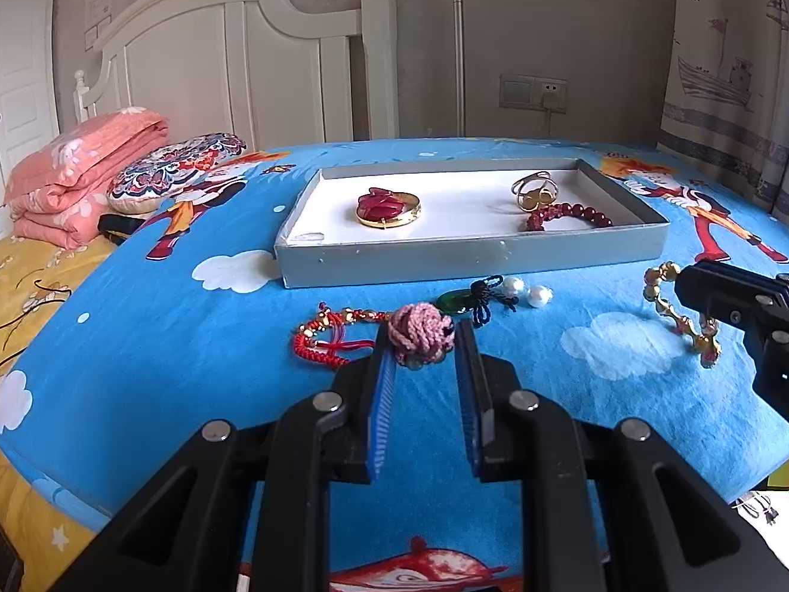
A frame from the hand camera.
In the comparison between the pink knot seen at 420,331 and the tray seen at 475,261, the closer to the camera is the pink knot.
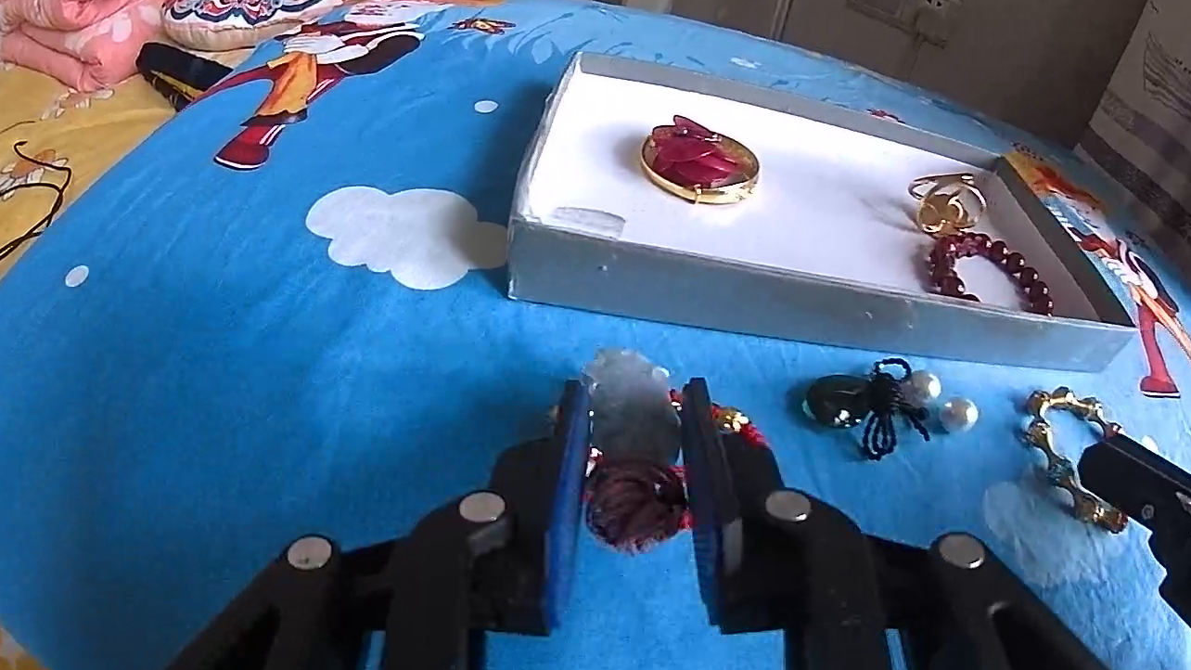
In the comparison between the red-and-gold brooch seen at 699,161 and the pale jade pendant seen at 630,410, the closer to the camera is the pale jade pendant.
